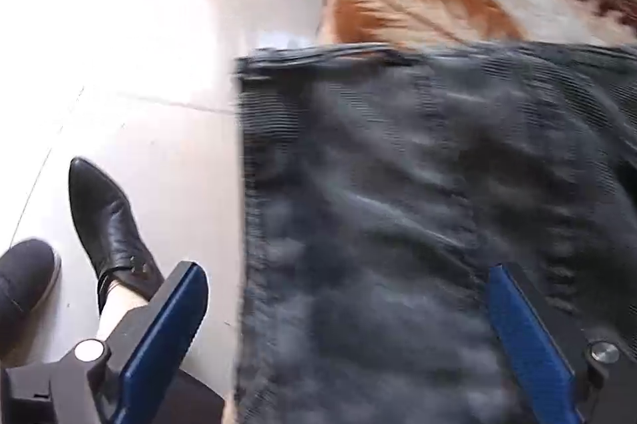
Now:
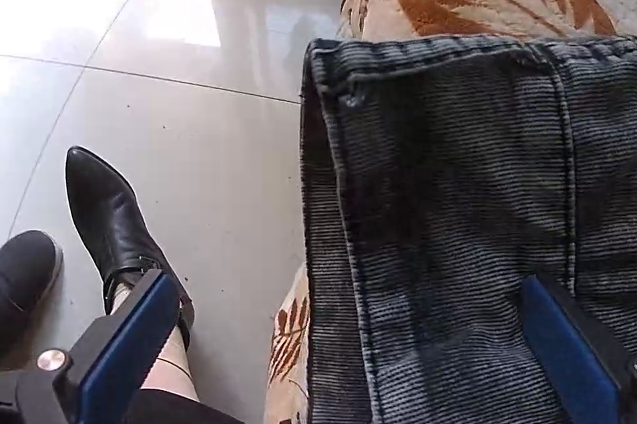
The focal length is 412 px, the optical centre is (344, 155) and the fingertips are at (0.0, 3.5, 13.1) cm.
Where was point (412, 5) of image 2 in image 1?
[342, 29]
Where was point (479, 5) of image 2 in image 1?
[397, 27]
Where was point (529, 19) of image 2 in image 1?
[440, 36]
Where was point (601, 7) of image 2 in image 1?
[512, 20]
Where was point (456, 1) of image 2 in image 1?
[377, 24]
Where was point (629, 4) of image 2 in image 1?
[548, 15]
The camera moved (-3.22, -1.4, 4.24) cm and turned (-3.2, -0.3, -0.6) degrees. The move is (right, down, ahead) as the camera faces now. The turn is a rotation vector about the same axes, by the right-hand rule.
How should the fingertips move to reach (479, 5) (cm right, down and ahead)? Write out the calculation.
Match in image 1: (397, 27)
Lens distortion: too large to triangulate
Estimated depth ≈ 17.8 cm
Right of the camera ≈ 6.4 cm
Down from the camera ≈ -7.1 cm
Offset = (right, down, depth) − fingertips = (6.4, -7.1, 17.8) − (0.0, 3.5, 13.1) = (6.4, -10.6, 4.7) cm
If I closed now, would that point be between the fingertips? no
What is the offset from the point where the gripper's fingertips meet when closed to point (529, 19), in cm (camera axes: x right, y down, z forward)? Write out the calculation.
Match in image 1: (440, 36)
Lens distortion: too large to triangulate
Estimated depth ≈ 17.1 cm
Right of the camera ≈ 8.7 cm
Down from the camera ≈ -6.3 cm
Offset = (right, down, depth) − fingertips = (8.7, -6.3, 17.1) − (0.0, 3.5, 13.1) = (8.7, -9.8, 4.0) cm
If I closed now, would that point be between the fingertips? no
